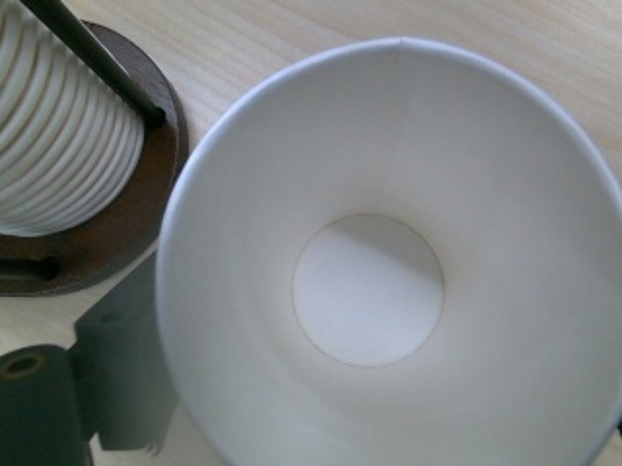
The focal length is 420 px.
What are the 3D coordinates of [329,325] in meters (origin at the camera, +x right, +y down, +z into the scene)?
(0.007, 0.033, 0.150)

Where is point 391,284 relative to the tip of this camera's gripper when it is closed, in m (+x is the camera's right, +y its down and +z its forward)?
(0.014, 0.012, 0.039)

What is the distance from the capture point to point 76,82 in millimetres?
115

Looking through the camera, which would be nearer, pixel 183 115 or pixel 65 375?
pixel 65 375

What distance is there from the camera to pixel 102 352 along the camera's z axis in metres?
0.07

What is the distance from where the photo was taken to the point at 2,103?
97 mm

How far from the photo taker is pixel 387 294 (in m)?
0.15

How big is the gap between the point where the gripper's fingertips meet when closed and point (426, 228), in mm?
30

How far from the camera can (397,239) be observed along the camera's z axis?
153 mm

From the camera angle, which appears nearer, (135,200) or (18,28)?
(18,28)

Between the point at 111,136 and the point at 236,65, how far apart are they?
0.06 meters

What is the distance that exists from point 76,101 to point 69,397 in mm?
89

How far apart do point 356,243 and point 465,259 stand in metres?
0.05

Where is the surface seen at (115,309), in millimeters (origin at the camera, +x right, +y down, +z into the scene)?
(-31, 12, 69)

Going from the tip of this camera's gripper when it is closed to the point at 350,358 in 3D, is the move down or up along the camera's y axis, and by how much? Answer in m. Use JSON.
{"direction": "down", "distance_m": 0.037}

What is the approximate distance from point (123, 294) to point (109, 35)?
0.13 metres

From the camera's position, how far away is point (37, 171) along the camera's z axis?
0.12m

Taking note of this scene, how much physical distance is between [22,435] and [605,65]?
0.670 ft

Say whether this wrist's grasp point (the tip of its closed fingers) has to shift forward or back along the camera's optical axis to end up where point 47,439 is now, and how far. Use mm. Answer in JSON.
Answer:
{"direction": "back", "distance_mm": 62}

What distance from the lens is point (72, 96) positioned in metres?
0.12

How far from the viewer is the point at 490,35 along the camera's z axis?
6.44 inches

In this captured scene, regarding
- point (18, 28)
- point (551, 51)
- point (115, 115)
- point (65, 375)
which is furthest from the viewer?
point (551, 51)

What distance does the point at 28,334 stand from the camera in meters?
0.16

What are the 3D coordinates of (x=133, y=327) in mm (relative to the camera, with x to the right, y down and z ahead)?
(-27, 14, 65)

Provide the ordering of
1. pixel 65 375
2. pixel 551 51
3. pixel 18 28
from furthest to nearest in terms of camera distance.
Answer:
pixel 551 51 → pixel 18 28 → pixel 65 375

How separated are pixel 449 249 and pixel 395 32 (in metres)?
0.10
